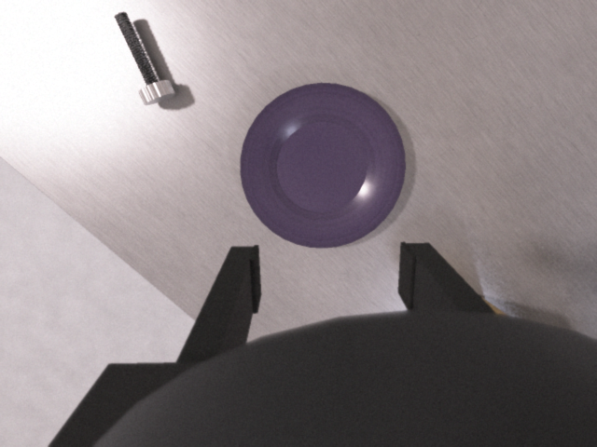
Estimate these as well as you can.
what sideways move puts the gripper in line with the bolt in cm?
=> left 13.6 cm
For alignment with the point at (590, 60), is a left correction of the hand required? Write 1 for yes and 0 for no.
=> 0
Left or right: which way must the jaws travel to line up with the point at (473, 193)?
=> right
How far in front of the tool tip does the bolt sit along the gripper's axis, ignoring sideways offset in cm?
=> 22.6 cm
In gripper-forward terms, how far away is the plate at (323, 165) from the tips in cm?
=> 24.5 cm
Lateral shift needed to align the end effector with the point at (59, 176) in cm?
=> left 24.7 cm
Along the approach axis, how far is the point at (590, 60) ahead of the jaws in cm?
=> 24.7 cm
